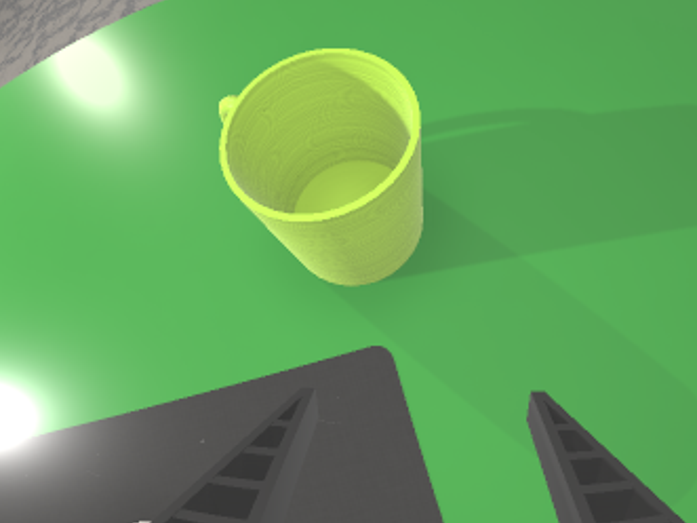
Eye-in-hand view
<question>What's the distance to the mug near (329, 159) from the camera position?</question>
<answer>approximately 29.2 cm</answer>
<question>What's the depth to the point at (177, 465)?</question>
<answer>approximately 27.0 cm</answer>
<question>depth of the point at (514, 45)</question>
<answer>approximately 31.3 cm</answer>
